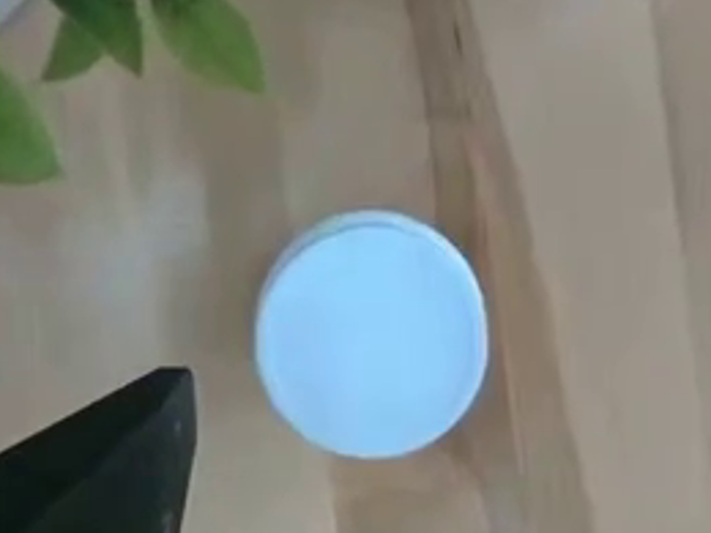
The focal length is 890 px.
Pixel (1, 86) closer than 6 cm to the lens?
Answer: no
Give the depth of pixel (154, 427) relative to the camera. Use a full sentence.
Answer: Along the camera's viewing axis, pixel (154, 427) is 8.9 cm out.
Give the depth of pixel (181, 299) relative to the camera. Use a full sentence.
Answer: Looking through the camera, pixel (181, 299) is about 20.7 cm away.
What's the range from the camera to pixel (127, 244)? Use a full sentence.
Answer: Pixel (127, 244) is at a depth of 20.7 cm.
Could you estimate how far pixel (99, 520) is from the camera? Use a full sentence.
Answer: Pixel (99, 520) sits 7.8 cm from the camera.
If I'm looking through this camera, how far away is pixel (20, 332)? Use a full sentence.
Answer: The camera sees pixel (20, 332) at a depth of 20.8 cm.
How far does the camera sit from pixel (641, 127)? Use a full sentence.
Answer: In camera coordinates, pixel (641, 127) has a depth of 20.3 cm.
